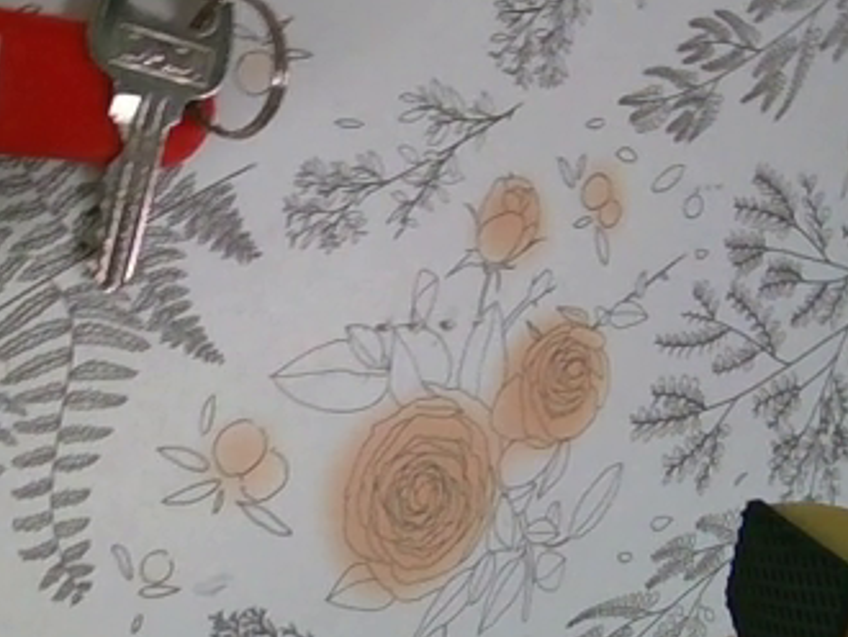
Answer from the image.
**Starting above the red-tagged key near (6, 83), does the gripper need to move right in the image to reach the silver key near (168, 65)?**
yes

**If the arm slides the red-tagged key near (6, 83) to the left in the image, does that move it toward or away from the silver key near (168, 65)?**
away from

